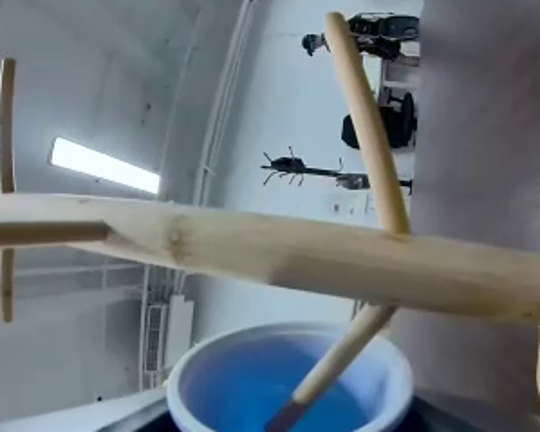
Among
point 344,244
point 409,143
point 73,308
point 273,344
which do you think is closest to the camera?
point 344,244

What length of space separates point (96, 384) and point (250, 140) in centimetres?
355.0

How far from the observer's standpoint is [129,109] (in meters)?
3.166

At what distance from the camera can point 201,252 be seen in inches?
2.96

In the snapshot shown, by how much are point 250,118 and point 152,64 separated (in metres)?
1.523

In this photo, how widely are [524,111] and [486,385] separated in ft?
0.743

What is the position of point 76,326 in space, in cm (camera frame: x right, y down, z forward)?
(-201.7, 107.1, 238.1)

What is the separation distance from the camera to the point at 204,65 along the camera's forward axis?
12.627 feet

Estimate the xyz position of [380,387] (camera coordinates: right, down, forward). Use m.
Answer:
(0.035, 0.054, 0.072)

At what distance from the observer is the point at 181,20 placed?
3.733 metres

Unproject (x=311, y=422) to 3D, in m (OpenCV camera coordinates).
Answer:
(0.014, 0.074, 0.081)

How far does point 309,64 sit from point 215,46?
145.8 cm

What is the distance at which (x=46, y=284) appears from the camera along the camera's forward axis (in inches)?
85.21

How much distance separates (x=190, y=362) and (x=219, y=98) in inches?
142.23

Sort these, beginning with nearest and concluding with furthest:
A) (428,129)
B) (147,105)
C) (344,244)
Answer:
(344,244) → (428,129) → (147,105)

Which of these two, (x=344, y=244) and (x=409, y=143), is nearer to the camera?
(x=344, y=244)

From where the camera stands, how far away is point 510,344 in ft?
0.460

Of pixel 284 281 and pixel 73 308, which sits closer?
pixel 284 281

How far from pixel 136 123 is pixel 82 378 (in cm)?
304.2

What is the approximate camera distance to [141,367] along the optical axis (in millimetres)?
2668

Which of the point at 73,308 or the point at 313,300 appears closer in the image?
the point at 73,308

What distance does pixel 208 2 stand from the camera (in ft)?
10.776

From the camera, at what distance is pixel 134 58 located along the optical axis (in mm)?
3093
